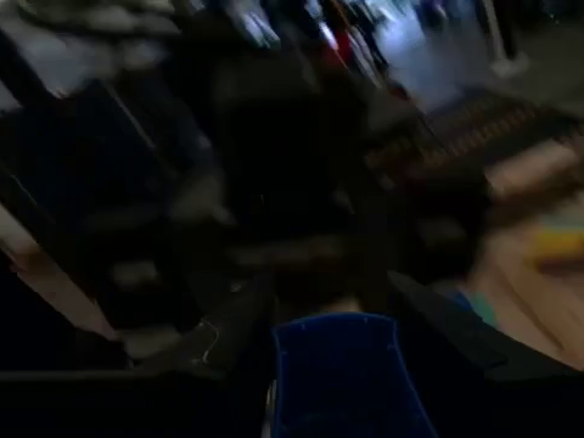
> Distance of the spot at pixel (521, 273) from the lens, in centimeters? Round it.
60 centimeters.
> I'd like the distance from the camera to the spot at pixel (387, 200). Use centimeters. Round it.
17 centimeters.
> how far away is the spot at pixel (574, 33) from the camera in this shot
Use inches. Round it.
138 inches.
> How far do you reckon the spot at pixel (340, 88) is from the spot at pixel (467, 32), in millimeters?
4784 millimeters.
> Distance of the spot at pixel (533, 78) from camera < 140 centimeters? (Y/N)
N.
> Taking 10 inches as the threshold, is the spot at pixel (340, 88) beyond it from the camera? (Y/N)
N.
